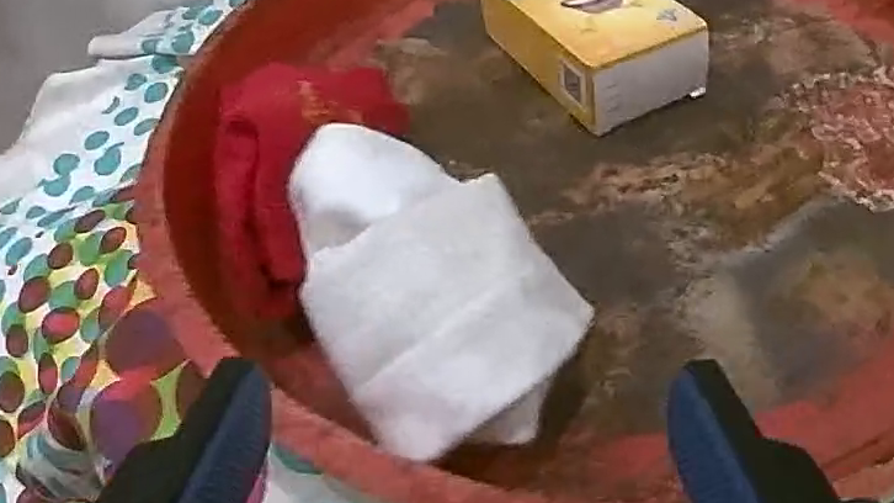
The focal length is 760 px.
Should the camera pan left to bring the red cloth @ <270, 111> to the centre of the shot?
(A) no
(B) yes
B
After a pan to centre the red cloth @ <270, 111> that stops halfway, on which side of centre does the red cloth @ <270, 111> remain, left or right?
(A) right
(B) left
B
